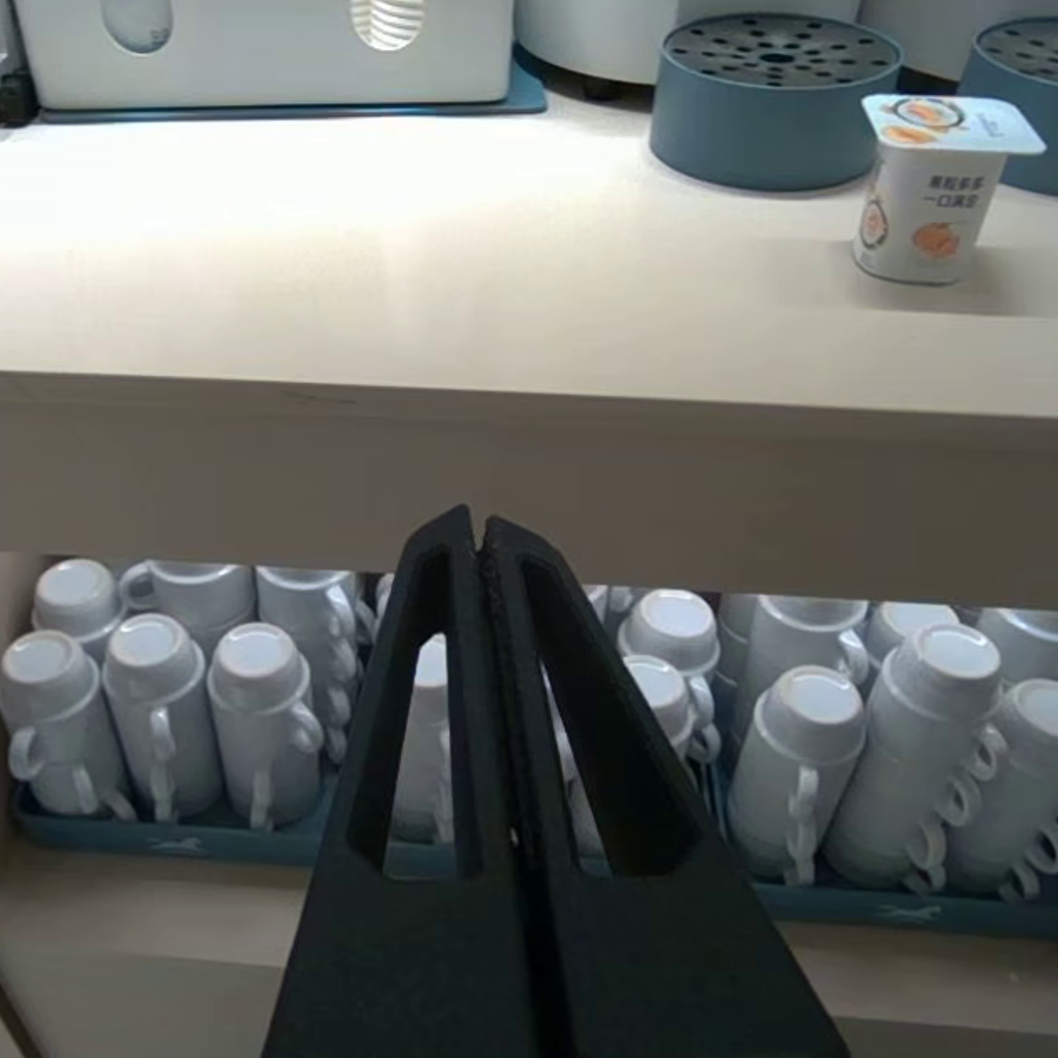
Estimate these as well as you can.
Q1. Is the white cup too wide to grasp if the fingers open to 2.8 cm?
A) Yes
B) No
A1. A) Yes

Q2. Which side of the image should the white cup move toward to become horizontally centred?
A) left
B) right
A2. B) right

